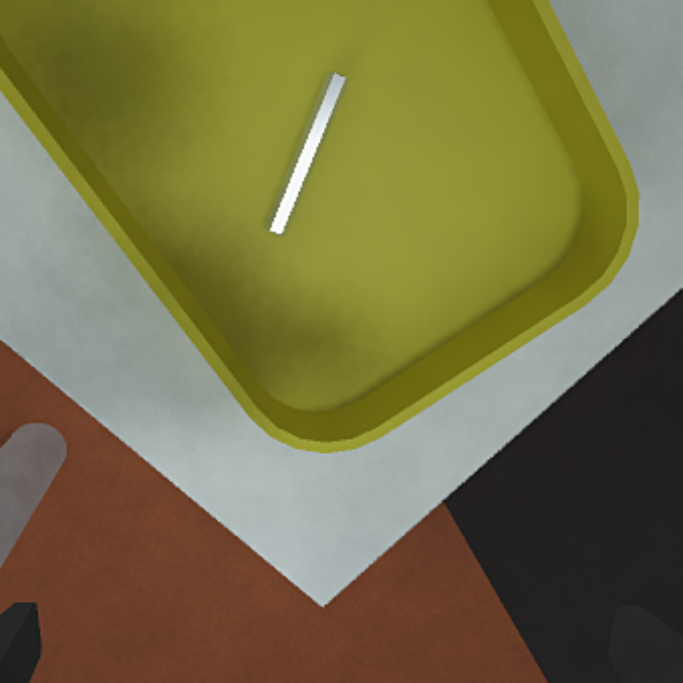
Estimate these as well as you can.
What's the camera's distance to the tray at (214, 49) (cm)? It's about 23.9 cm away.
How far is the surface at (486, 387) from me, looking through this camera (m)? Its depth is about 0.297 m.
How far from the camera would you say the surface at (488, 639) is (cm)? Maybe 123.0 cm.
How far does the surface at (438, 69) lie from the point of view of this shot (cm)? About 25.3 cm.
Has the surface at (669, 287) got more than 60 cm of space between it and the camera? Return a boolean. False
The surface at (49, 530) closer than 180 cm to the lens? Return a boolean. True
